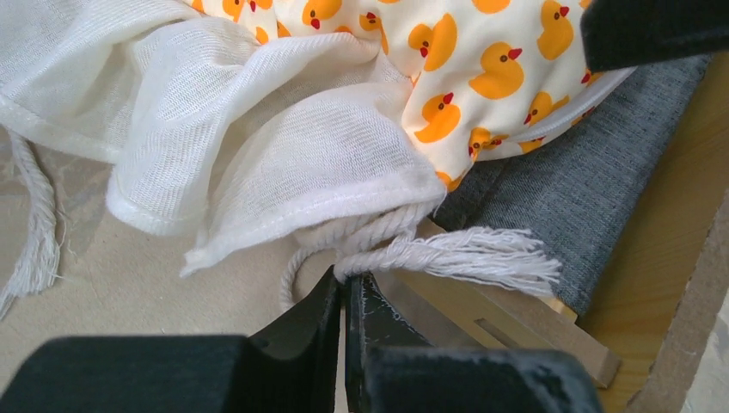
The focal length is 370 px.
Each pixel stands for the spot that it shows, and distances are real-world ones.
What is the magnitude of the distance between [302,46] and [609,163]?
0.402 feet

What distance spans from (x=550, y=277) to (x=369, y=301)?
0.170ft

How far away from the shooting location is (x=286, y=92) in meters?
0.115

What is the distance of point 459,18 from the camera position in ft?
0.321

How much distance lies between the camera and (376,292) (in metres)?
0.110

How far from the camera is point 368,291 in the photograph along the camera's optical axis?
11.2 centimetres

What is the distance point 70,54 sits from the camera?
0.117 meters

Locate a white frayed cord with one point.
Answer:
[404, 249]

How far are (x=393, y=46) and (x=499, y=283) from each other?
0.076m

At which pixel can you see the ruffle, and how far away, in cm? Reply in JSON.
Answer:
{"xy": [284, 163], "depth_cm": 11.0}

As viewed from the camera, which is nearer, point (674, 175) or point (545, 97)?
point (545, 97)

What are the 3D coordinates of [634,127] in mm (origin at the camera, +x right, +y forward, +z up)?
(108, 149, 33)

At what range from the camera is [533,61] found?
0.102 meters

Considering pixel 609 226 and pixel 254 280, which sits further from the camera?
pixel 254 280

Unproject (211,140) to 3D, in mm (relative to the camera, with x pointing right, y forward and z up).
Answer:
(-44, 102, 19)

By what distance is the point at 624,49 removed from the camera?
0.068 meters

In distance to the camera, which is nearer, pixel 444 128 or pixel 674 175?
pixel 444 128

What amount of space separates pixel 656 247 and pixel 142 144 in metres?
0.163

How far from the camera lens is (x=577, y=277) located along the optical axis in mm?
125
